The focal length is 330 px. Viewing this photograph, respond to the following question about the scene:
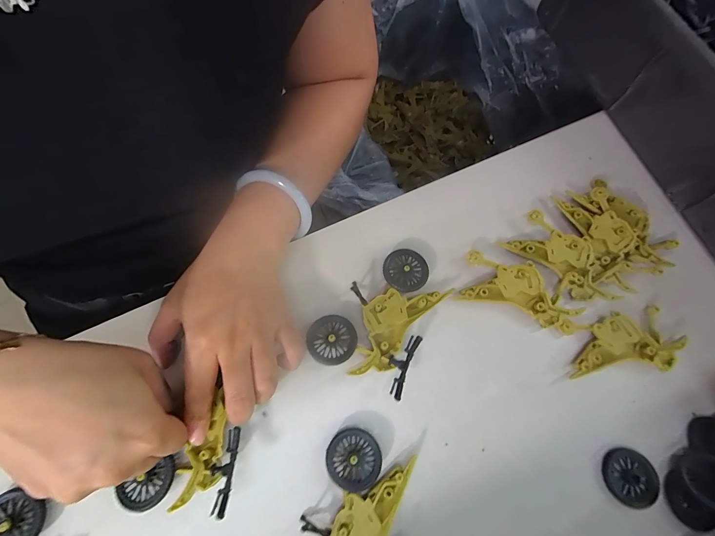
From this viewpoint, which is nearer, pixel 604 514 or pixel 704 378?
pixel 604 514

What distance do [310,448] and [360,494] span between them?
4.5 cm

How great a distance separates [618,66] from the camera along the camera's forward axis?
31.7 cm

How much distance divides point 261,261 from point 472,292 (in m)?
0.171

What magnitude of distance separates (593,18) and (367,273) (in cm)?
34.3

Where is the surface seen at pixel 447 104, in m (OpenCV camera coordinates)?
(0.213, -0.388, 0.781)

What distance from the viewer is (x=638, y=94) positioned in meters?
0.310

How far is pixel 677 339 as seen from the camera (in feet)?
0.870

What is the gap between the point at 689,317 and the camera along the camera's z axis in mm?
286

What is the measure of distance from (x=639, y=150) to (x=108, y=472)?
0.494m

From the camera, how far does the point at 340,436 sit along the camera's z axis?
0.765ft

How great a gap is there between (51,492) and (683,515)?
1.286 ft

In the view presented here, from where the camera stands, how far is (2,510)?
0.677 feet

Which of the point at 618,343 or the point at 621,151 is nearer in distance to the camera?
the point at 618,343

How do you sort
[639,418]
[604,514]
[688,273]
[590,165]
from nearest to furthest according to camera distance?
[604,514]
[639,418]
[688,273]
[590,165]

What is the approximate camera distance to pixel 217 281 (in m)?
0.223

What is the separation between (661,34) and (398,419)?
37.6 centimetres

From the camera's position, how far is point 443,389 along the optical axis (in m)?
0.253

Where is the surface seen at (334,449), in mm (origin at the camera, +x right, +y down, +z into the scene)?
(-16, 126, 230)

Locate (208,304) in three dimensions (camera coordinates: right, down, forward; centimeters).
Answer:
(-9.7, 2.4, 21.4)

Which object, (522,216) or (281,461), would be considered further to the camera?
(522,216)

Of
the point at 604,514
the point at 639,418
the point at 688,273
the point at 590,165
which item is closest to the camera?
the point at 604,514

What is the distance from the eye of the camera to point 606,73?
1.091 ft
